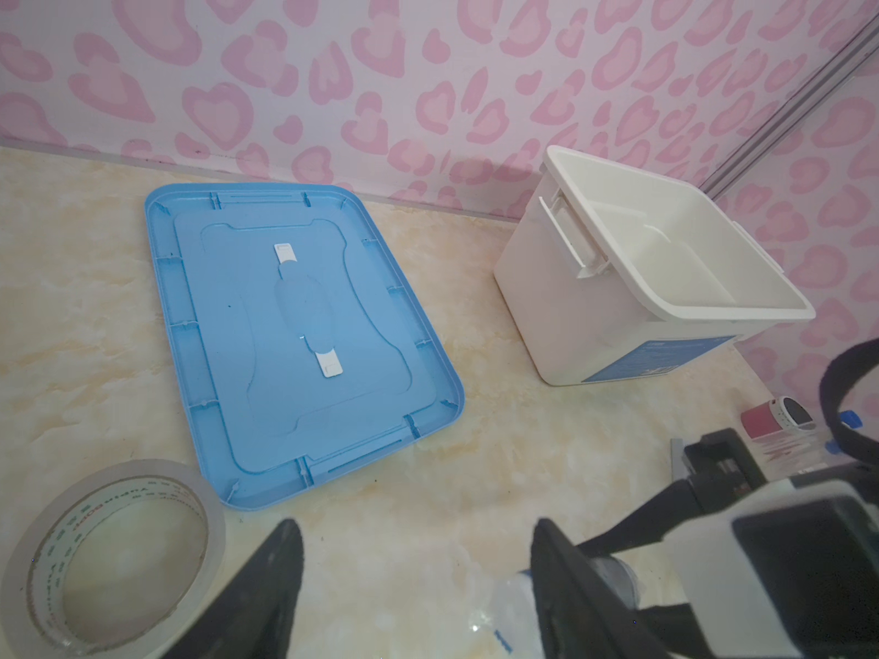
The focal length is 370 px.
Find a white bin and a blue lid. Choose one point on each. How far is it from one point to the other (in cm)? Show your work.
White bin: at (634, 280), depth ~ 32.1 cm
Blue lid: at (319, 378), depth ~ 34.8 cm
Offset across the image ~ 29.3 cm
Depth offset = 34.8 - 32.1 = 2.7 cm
Distance = sqrt(offset across the image**2 + depth offset**2) = sqrt(29.3**2 + 2.7**2) = 29.4 cm
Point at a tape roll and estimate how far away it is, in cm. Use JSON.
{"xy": [37, 630], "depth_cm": 17.7}
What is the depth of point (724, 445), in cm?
17.0
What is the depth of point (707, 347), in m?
0.47
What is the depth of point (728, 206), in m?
0.76
